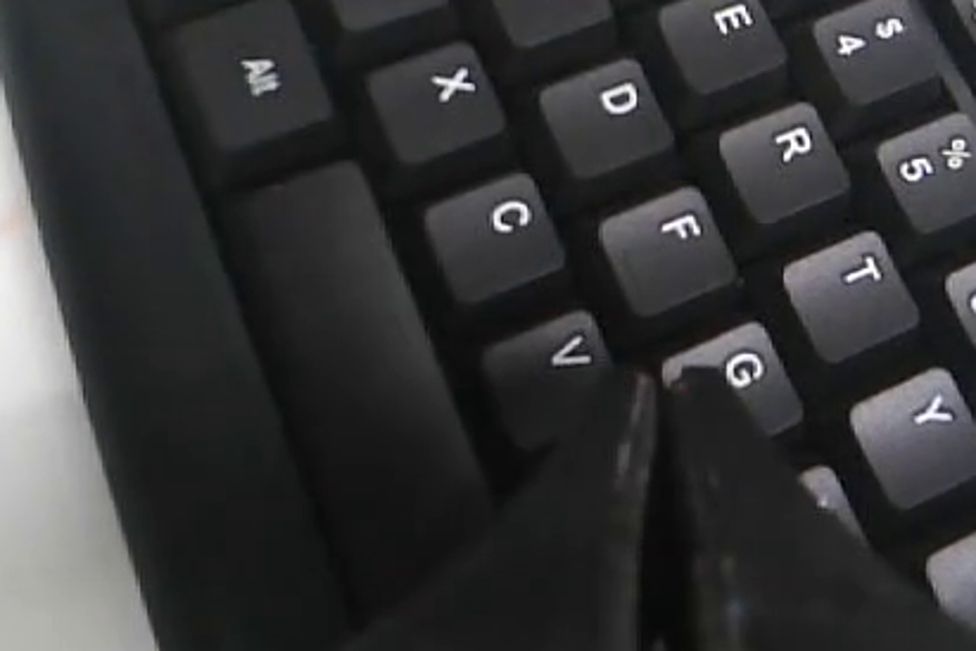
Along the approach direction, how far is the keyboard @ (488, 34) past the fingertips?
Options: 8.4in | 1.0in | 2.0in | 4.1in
2.0in

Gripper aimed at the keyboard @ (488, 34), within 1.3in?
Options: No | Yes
No

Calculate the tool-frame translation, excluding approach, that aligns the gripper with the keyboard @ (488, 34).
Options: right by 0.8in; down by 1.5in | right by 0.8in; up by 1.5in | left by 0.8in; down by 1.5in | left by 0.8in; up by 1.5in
left by 0.8in; up by 1.5in

